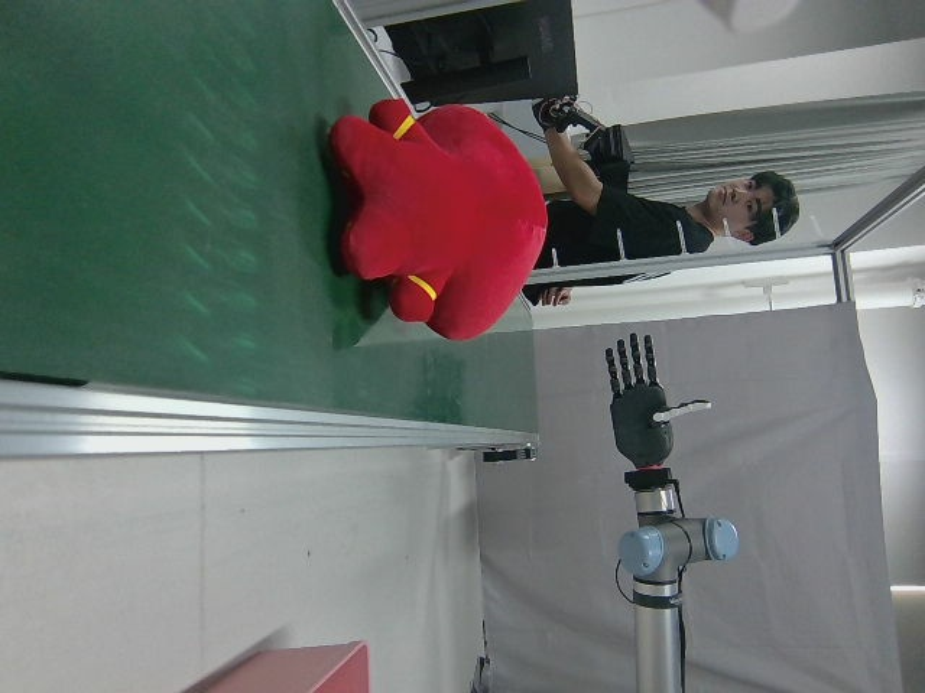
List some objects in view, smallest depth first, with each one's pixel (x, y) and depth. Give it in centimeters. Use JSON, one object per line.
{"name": "red plush toy", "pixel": [447, 208], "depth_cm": 40.7}
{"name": "black monitor", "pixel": [523, 49], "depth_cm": 121.7}
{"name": "gray curtain", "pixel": [785, 449], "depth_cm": 155.5}

